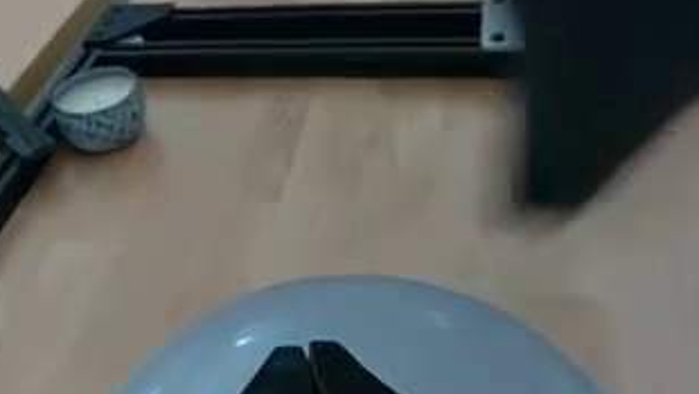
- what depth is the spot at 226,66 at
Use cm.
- About 45.2 cm.
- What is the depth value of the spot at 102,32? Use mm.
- Estimated at 484 mm.
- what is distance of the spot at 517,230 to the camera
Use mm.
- That's 352 mm.
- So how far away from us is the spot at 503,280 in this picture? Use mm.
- Depth: 331 mm.
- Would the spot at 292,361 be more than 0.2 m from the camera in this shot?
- no
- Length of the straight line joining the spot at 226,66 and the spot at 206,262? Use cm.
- 15.6 cm
